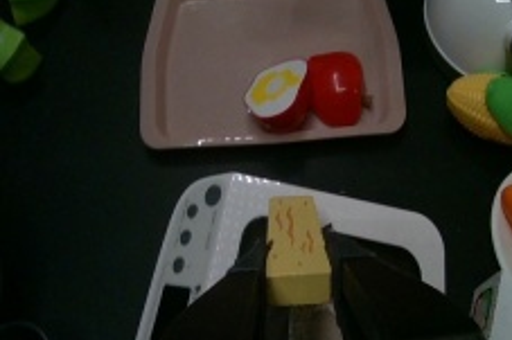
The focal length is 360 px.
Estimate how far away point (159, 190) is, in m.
0.278
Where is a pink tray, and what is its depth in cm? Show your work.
Location: (215, 43)
Edges: (143, 67), (397, 50)
Size in the image = sqrt((397 - 143)^2 + (67 - 50)^2) = 255 px
Actual size: about 22.7 cm
Distance = focal length * actual size / size in the image = 360 * 22.7 / 255 = 32.0 cm
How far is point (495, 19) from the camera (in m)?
0.278
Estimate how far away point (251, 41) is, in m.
0.333
